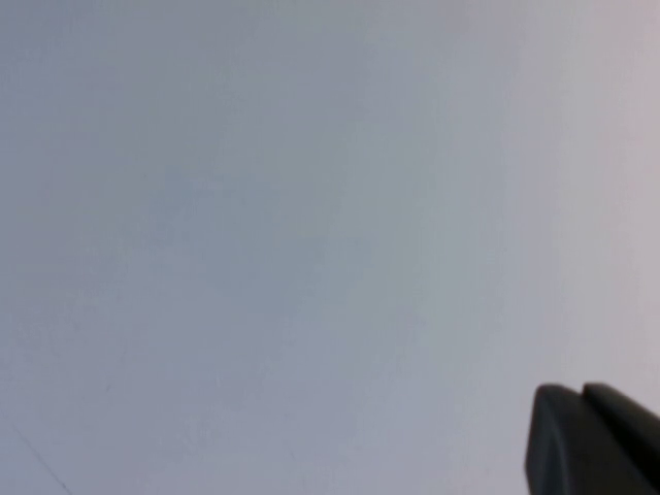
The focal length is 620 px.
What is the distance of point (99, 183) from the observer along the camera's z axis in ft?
1.01

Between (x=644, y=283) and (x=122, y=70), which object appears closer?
(x=122, y=70)

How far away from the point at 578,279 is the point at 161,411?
239 mm

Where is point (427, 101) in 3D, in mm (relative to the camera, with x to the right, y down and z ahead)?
(53, -84, 331)

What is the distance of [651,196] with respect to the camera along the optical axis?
0.36m

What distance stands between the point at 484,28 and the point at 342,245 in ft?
0.45

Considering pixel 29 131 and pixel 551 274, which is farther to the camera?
pixel 551 274

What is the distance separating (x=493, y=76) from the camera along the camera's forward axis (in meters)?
0.34

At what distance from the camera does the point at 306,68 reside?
12.53 inches

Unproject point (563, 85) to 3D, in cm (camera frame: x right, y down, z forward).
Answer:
(12.8, -9.6, 34.3)

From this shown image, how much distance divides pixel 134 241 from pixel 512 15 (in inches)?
9.02

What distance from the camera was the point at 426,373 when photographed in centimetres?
34.7

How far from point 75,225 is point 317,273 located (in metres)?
0.12

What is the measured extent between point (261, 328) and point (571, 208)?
0.18 metres

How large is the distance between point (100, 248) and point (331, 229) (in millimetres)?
116

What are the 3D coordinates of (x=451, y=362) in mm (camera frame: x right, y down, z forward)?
(69, 56, 349)

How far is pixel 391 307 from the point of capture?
1.113ft

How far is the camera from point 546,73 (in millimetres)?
341

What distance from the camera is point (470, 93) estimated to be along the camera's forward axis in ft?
1.10

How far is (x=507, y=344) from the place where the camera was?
354 millimetres

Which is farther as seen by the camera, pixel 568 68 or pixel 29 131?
pixel 568 68
